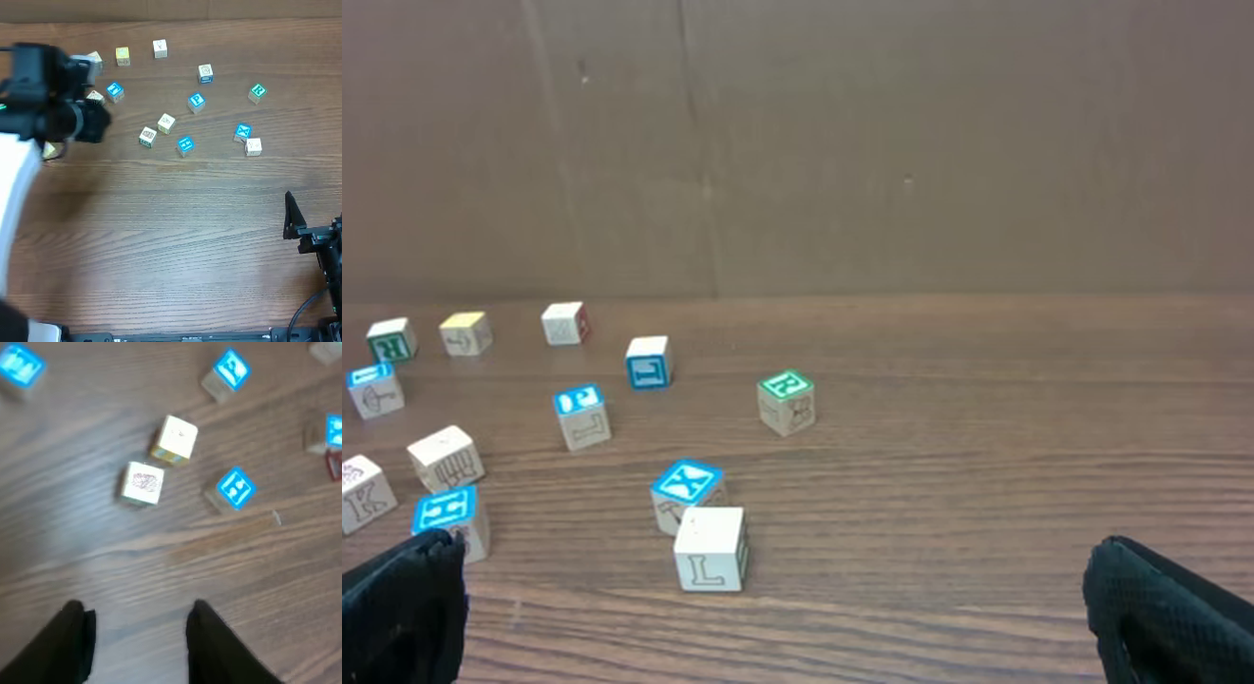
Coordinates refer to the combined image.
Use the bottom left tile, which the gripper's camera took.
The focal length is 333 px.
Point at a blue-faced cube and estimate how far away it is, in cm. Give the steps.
Location: (235, 487)
Endpoints: (221, 481), (245, 505)
Apparent size = √((245 − 221)² + (505 − 481)²) = 34 px
True size ≈ 3.1 cm
Depth = focal length × true size ÷ apparent size = 333 × 3.1 ÷ 34 = 30.4 cm
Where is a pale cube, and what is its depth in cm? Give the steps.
Location: (143, 483)
Endpoints: (120, 479), (162, 490)
Apparent size = √((162 − 120)² + (490 − 479)²) = 43 px
True size ≈ 3.7 cm
Depth = focal length × true size ÷ apparent size = 333 × 3.7 ÷ 43 = 28.7 cm
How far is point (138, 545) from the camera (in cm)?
30.6
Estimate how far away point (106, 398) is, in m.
0.312
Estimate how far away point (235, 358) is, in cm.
31.2
